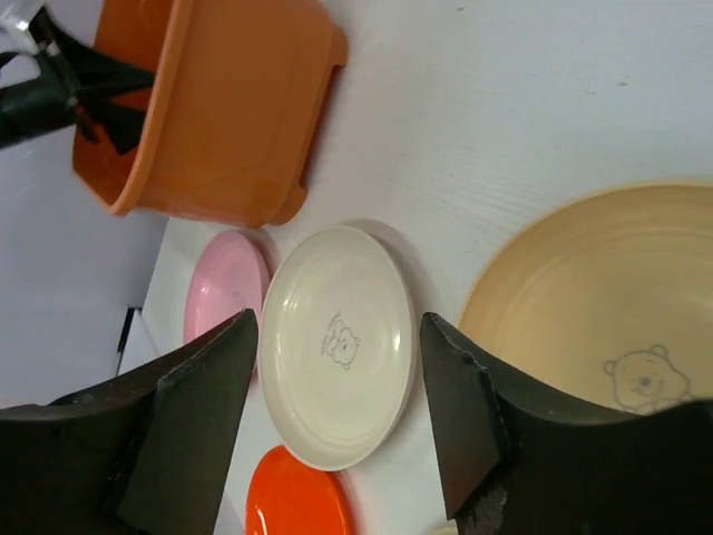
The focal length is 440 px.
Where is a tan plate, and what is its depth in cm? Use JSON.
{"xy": [595, 301], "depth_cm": 23.0}
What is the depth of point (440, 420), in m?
0.123
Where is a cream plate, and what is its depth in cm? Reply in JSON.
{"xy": [338, 348], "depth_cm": 37.9}
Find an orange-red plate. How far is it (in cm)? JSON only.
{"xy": [295, 498], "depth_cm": 38.7}
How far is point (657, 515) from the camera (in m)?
0.042
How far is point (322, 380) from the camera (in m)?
0.387
